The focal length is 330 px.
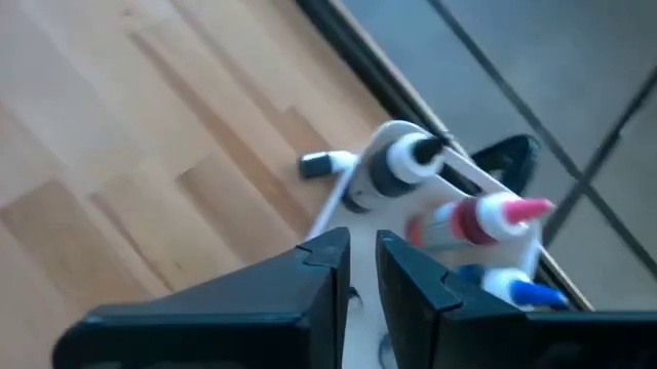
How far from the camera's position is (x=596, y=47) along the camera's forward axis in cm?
194.8

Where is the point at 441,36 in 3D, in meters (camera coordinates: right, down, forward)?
(0.503, -0.703, 1.555)

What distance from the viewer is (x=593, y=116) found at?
5.838 feet

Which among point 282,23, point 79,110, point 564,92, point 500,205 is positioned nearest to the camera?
point 500,205

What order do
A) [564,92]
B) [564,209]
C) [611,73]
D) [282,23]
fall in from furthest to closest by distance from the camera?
1. [611,73]
2. [564,92]
3. [564,209]
4. [282,23]

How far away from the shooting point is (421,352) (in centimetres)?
6.7

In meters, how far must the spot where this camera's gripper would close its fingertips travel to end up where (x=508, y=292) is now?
0.120

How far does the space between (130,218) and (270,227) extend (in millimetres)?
94

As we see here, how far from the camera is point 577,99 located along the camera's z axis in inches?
69.61

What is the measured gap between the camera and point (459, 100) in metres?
1.484

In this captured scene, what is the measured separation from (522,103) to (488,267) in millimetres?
1696

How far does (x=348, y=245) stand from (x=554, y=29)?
2333 mm

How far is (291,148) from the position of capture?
0.272 meters

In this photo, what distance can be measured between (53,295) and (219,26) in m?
0.228

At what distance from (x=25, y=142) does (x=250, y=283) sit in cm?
24.3

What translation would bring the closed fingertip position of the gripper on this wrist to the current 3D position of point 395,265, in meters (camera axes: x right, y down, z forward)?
(0.004, 0.001, -0.029)

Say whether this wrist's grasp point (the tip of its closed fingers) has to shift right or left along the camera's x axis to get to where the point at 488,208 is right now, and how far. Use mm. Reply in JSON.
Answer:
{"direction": "right", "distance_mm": 82}

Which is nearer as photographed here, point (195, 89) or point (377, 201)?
point (377, 201)

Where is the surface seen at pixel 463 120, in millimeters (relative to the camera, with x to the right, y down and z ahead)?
(566, -288, 1461)

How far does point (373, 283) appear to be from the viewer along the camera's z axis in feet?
0.866

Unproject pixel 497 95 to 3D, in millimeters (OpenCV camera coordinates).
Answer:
(772, -428, 1573)

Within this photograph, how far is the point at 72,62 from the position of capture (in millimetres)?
234

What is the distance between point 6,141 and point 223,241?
0.149 m

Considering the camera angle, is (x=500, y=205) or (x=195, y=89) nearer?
(x=500, y=205)

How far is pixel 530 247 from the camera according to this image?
0.690ft

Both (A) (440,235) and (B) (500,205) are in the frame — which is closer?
(B) (500,205)

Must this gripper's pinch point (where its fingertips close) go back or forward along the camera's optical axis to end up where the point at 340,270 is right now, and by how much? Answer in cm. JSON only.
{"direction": "back", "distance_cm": 3.2}
